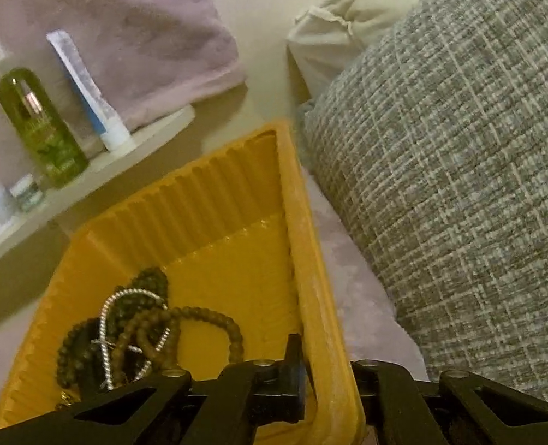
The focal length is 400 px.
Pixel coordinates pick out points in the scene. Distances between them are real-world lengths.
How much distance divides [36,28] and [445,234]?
0.421m

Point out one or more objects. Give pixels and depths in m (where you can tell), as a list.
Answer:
- cream pillow (369, 11): 0.298 m
- yellow ribbed tray (206, 207): 0.331 m
- silver chain (102, 327)

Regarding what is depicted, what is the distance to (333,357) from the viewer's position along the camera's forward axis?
0.104 meters

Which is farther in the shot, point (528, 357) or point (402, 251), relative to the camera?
point (402, 251)

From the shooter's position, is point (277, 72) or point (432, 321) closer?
point (432, 321)

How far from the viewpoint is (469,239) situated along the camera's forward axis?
165mm

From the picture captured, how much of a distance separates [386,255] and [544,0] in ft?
0.523

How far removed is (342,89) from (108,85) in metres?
0.251

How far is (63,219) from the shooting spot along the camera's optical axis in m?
0.370

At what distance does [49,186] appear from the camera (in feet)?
1.372

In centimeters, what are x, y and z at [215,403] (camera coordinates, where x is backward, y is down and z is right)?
(-7.5, 3.6, -1.2)

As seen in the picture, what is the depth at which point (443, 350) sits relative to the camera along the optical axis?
180 millimetres

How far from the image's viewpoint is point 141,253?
0.347 metres

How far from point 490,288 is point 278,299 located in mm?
125

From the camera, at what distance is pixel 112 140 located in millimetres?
382

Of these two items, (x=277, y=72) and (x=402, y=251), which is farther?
(x=277, y=72)

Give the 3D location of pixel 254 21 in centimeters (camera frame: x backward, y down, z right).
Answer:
(-41.1, -22.2, -2.6)

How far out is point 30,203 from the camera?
0.390 meters
